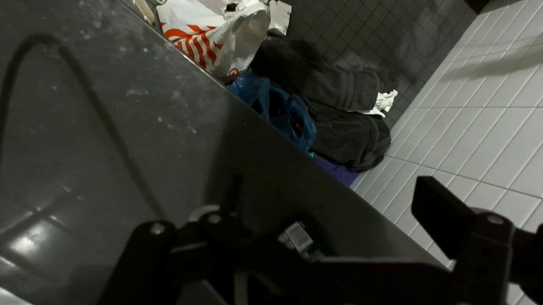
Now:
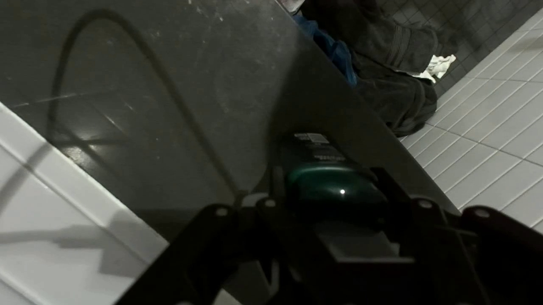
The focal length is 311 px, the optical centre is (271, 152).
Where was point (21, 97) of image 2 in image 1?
out of view
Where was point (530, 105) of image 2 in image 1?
[472, 128]
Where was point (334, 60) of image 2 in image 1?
[291, 112]
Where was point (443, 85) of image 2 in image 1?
[392, 118]
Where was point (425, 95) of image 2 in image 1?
[379, 129]
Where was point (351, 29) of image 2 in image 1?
[301, 79]
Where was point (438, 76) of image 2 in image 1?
[386, 110]
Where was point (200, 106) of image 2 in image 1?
[183, 218]
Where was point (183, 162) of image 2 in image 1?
hidden
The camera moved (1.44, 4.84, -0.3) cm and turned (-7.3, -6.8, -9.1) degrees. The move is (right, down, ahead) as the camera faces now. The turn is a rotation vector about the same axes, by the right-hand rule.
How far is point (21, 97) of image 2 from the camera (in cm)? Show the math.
In image 1: out of view, so can't triangulate
Depth by eye: about 24.7 cm
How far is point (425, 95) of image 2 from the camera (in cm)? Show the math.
In image 1: (379, 129)
Lens distortion: small
With the camera's turn undone = (379, 129) rotated by (7.3, 6.8, 9.1) degrees = (430, 108)
Parallax in y = 108 - 95 = 13 px
Pixels from centre = 108 - 152 = -44 px
Depth = (focal length * move down - pixels from centre * move ahead) / parallax = (311 * 4.84 - (-44) * (-0.3)) / 13 = (1505.24 - 13.2) / 13 = 1492.04 / 13 = 114.8 cm
